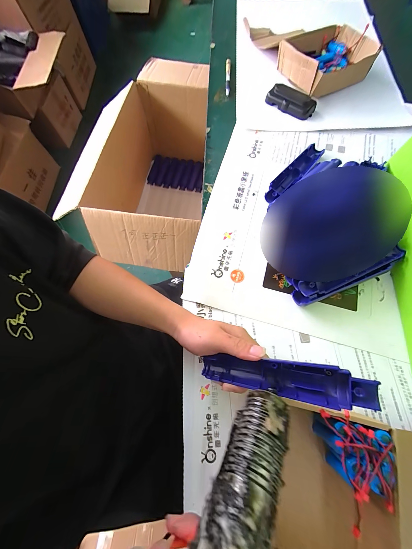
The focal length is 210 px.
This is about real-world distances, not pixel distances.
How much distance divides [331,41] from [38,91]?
5.207 ft

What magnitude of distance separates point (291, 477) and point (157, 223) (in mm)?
535

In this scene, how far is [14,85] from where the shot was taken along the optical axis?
1237mm

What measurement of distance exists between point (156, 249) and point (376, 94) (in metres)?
0.654

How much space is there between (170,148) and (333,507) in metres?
1.143

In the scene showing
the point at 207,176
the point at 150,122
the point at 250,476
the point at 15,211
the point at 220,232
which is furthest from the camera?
the point at 150,122

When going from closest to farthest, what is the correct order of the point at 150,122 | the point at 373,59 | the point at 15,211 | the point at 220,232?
the point at 15,211, the point at 220,232, the point at 373,59, the point at 150,122

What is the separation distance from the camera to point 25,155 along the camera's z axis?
1256 millimetres

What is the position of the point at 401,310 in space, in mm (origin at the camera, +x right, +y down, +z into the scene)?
(305, 56, 329)

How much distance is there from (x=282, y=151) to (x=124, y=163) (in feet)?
2.764

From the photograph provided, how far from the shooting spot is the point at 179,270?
0.643 m

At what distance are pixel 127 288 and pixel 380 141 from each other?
0.595 metres

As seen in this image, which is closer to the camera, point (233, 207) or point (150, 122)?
point (233, 207)

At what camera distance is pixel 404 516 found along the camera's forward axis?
0.753 feet

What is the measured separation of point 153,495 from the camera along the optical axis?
0.923 feet

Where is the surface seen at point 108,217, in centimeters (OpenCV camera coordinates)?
(-25.7, -15.0, 56.0)

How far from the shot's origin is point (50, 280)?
10.52 inches

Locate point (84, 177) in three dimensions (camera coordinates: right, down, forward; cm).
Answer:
(-60.0, -47.7, 104.2)

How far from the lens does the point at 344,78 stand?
49.0cm

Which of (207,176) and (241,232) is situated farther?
(207,176)

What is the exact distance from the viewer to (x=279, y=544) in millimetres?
237

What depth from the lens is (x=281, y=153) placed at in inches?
17.36

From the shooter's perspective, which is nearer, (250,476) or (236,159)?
(250,476)
